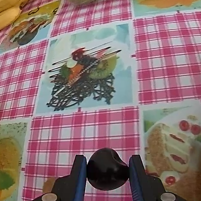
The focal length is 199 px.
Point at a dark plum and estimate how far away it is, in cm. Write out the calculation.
Location: (107, 171)
Edge pixels: (92, 154), (119, 187)
Size in pixels = √((119 − 92)² + (187 − 154)²) = 43 px
True size ≈ 2.7 cm
Distance = focal length × true size ÷ size in pixels = 199 × 2.7 ÷ 43 = 12.5 cm
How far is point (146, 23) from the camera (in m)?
0.232
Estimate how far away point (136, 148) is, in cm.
17.2
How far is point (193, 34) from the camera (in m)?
0.204
